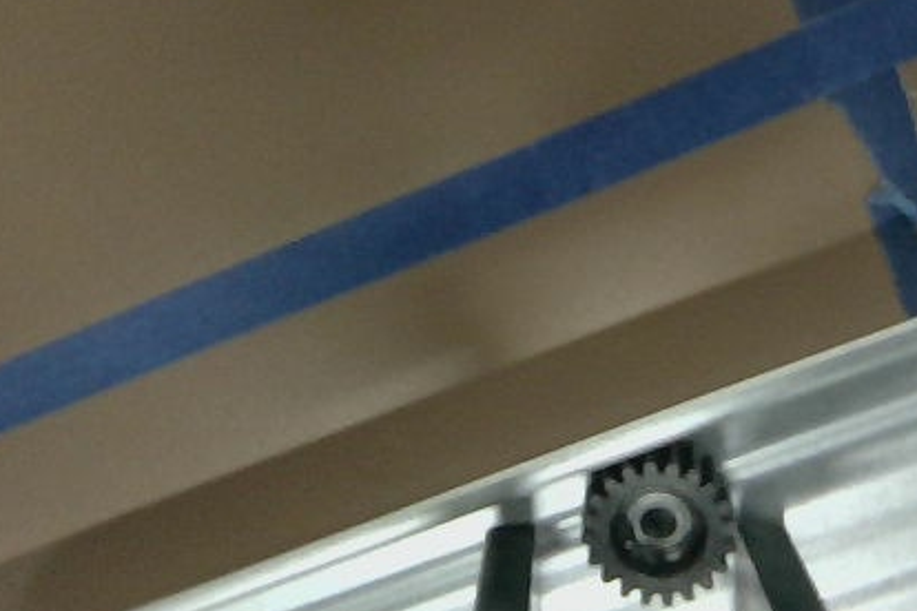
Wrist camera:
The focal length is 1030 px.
Q: Can you estimate how wide the dark toothed gear actually is?
A: 2.1 cm.
Q: Give me the range from the camera to the dark toothed gear.
A: 14.8 cm.
